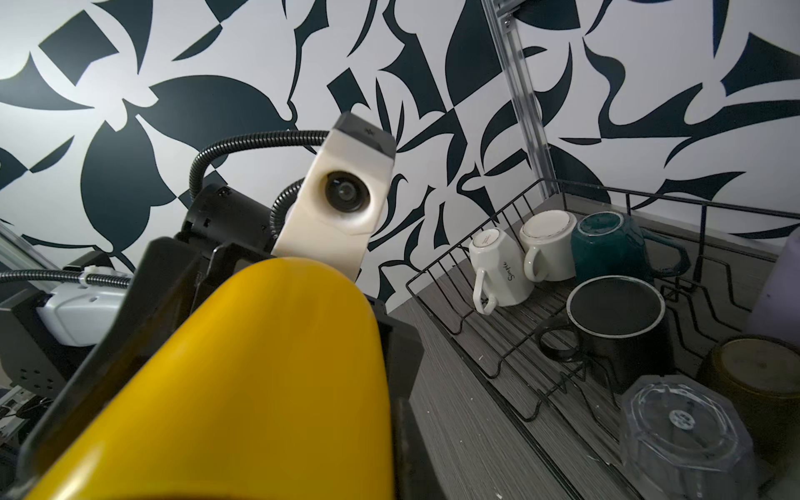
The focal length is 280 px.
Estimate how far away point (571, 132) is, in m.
0.574
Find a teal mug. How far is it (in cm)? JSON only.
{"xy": [609, 251], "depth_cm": 33.1}
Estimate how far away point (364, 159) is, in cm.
11.3
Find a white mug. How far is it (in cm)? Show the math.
Pixel: (496, 256)
Endpoints: (481, 232), (507, 305)
Span in the image = sqrt((507 - 481)^2 + (305 - 232)^2) = 77 px
Real span ≈ 12.1 cm
Depth = focal length * real span / span in the image = 280 * 12.1 / 77 = 44.0 cm
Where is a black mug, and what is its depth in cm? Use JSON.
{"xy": [615, 318], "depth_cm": 27.3}
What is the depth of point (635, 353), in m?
0.260
